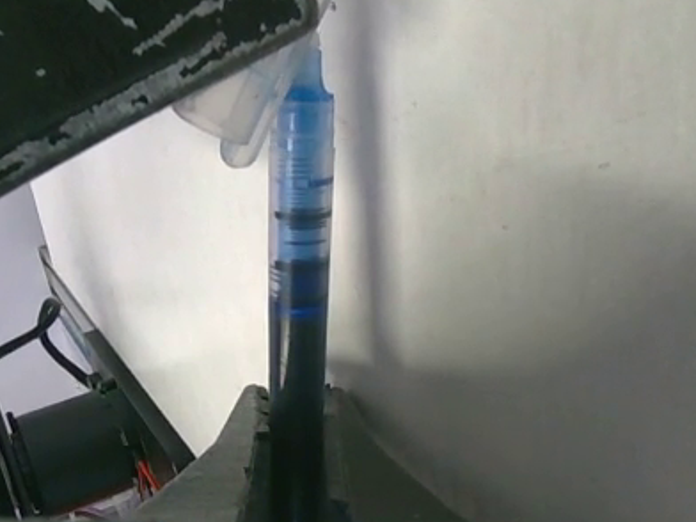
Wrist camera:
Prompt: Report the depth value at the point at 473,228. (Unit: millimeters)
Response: Roughly 97 mm

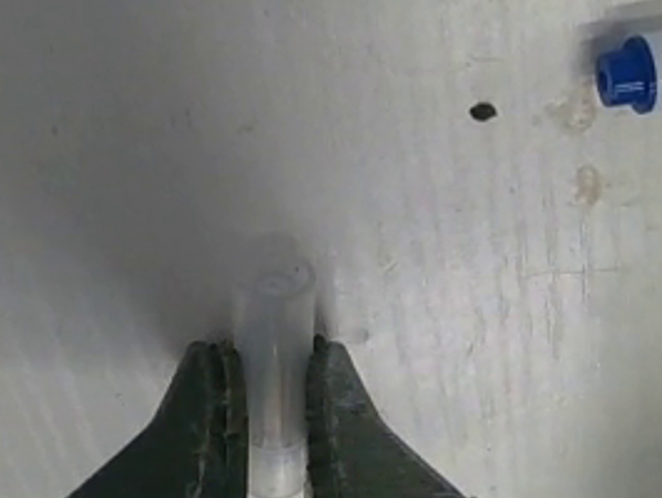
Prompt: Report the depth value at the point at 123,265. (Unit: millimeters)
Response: Roughly 140 mm

